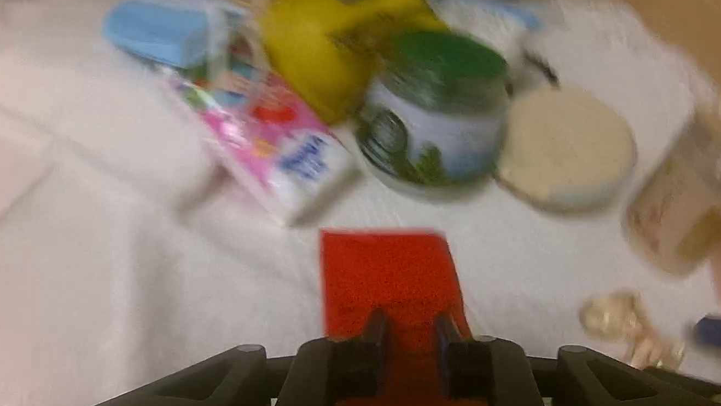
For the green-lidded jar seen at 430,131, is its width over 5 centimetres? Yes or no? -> yes
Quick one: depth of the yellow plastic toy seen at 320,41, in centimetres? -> 21.3 centimetres
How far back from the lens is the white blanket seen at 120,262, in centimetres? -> 15.4 centimetres
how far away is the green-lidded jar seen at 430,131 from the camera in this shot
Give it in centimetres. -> 20.1 centimetres
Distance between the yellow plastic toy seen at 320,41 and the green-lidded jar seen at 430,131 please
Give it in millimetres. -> 85 millimetres
